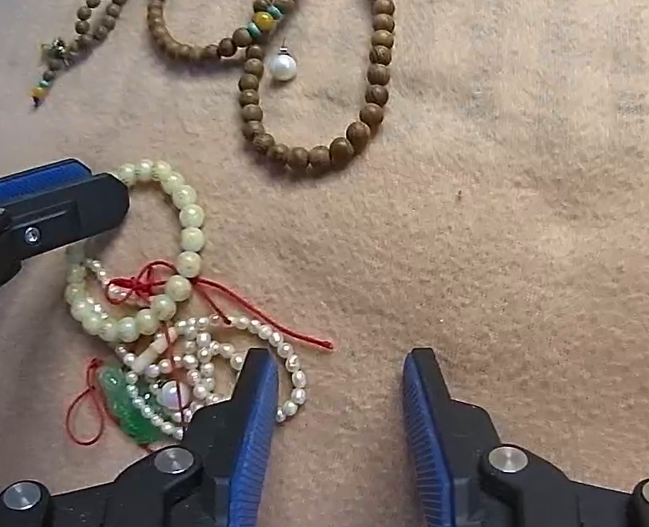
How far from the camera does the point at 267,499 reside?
0.134 meters

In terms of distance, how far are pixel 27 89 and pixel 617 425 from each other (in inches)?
10.60

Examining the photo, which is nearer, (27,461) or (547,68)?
(547,68)

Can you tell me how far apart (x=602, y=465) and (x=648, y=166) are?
0.078 metres

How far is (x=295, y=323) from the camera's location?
140 mm

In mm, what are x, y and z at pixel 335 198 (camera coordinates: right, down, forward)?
(3, -18, 143)

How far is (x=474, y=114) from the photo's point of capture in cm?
13.3

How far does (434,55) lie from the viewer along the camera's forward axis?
0.141 metres

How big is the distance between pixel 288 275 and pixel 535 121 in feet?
0.265

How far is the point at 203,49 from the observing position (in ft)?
0.540

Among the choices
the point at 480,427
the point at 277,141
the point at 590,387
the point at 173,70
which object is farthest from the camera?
the point at 173,70

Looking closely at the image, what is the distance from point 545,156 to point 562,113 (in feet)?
0.045

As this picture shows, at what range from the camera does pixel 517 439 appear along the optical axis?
115 mm

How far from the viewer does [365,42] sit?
150 mm

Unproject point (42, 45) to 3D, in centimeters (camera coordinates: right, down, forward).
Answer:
(-13.7, -10.3, 20.5)

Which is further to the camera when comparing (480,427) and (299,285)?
(299,285)

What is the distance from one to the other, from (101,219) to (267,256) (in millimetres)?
59

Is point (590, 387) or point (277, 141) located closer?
point (590, 387)

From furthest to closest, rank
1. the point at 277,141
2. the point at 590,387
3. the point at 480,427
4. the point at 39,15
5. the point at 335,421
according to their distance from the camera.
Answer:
1. the point at 39,15
2. the point at 277,141
3. the point at 335,421
4. the point at 590,387
5. the point at 480,427

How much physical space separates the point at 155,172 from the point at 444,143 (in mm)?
95

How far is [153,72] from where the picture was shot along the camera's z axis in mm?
178

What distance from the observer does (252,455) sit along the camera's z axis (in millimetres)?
87

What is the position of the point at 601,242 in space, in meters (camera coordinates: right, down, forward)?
(0.069, -0.005, 0.116)
